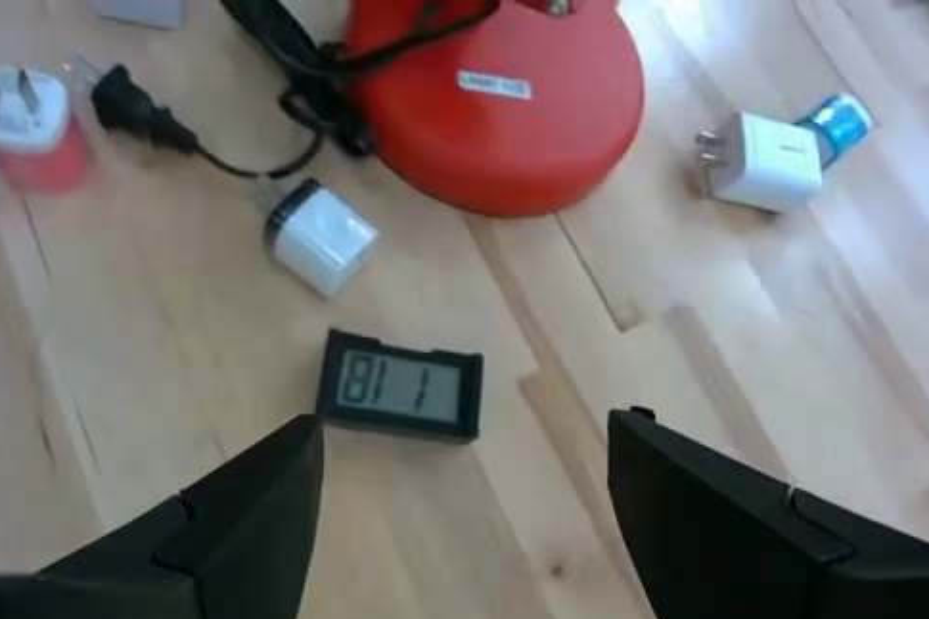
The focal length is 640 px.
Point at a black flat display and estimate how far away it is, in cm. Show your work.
Pixel: (399, 386)
Edges: (320, 374), (478, 401)
Span in the image = sqrt((478 - 320)^2 + (401 - 374)^2) = 160 px
Real span ≈ 6.2 cm
Depth = focal length * real span / span in the image = 640 * 6.2 / 160 = 24.8 cm
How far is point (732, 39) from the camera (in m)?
0.369
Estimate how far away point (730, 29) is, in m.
0.371
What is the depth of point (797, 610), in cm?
6.2
